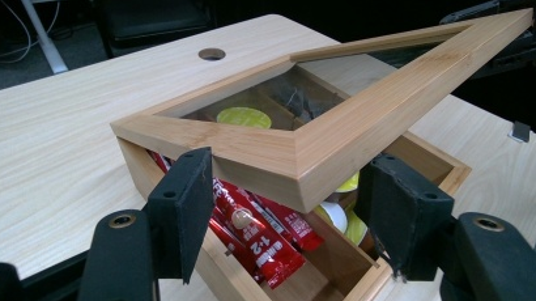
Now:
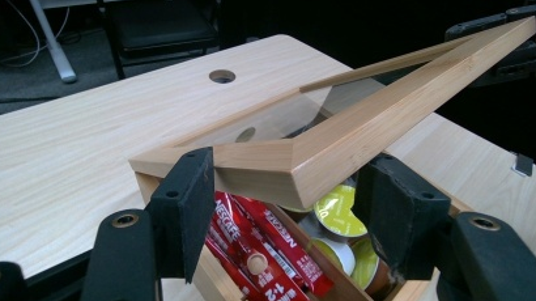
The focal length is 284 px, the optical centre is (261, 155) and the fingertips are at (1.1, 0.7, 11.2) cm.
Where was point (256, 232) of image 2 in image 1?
[243, 190]
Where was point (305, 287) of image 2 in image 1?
[293, 242]
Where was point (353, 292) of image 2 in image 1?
[345, 248]
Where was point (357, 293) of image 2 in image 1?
[350, 249]
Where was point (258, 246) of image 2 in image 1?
[243, 202]
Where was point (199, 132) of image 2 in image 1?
[186, 98]
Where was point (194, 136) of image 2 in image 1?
[181, 102]
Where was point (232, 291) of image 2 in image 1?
[215, 245]
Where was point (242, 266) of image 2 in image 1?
[227, 223]
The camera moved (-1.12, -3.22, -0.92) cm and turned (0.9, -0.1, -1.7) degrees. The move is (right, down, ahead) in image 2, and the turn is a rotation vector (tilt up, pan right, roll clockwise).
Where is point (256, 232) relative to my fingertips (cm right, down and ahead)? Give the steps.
In image 1: (243, 190)
Lens distortion: small
With the camera's turn undone = (243, 190) rotated by (-0.9, 0.1, 1.7) degrees = (242, 194)
Parallax in y = 194 − 232 = -38 px
Pixels from centre = 194 − 155 = 39 px
Depth = (focal length × move down − pixels from centre × move ahead) / parallax = (284 × (-3.22) − 39 × (-0.92)) / (-38) = (-914.48 − (-35.88)) / (-38) = -878.6 / (-38) = 23.1 cm
Right of the camera = (x − centre x) × depth / focal length = (256 − 261) × 23.1 / 284 = -0.4 cm
Down from the camera = (y − centre y) × depth / focal length = (232 − 155) × 23.1 / 284 = 6.3 cm
Offset = (right, down, depth) − fingertips = (-0.4, 6.3, 23.1) − (1.1, 0.7, 11.2) = (-1.5, 5.6, 11.9) cm
Would the fingertips close on that exact spot? no
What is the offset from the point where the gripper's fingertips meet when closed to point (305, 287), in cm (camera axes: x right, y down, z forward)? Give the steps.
In image 1: (293, 242)
Lens distortion: small
With the camera's turn undone = (293, 242) rotated by (-0.9, 0.1, 1.7) degrees = (291, 248)
Parallax in y = 248 − 287 = -39 px
Pixels from centre = 248 − 155 = 93 px
Depth = (focal length × move down − pixels from centre × move ahead) / parallax = (284 × (-3.22) − 93 × (-0.92)) / (-39) = (-914.48 − (-85.56)) / (-39) = -828.92 / (-39) = 21.3 cm
Right of the camera = (x − centre x) × depth / focal length = (305 − 261) × 21.3 / 284 = 3.3 cm
Down from the camera = (y − centre y) × depth / focal length = (287 − 155) × 21.3 / 284 = 9.9 cm
Offset = (right, down, depth) − fingertips = (3.3, 9.9, 21.3) − (1.1, 0.7, 11.2) = (2.2, 9.2, 10.1) cm
Would the fingertips close on that exact spot? no
